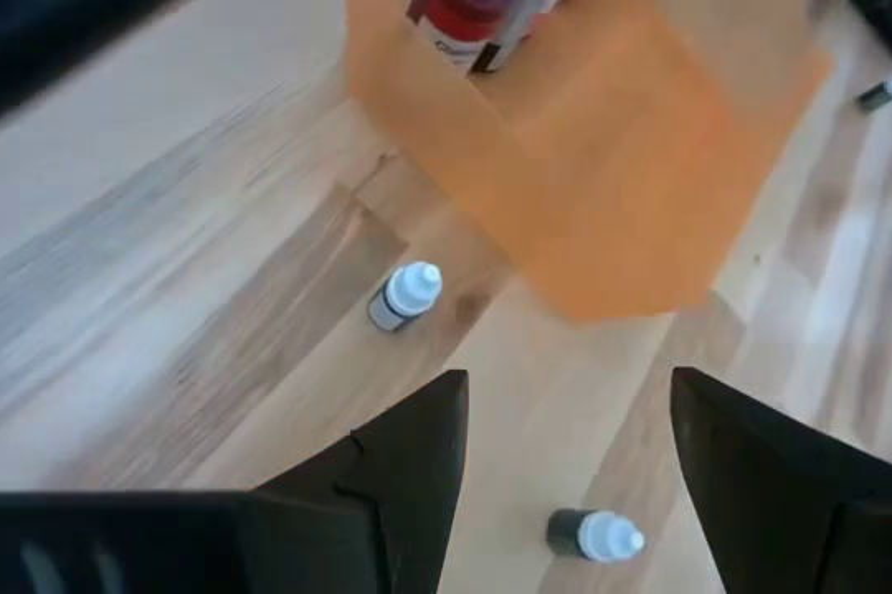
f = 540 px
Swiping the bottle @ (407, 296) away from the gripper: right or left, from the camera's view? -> left
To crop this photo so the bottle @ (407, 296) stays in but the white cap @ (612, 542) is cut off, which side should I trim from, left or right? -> right
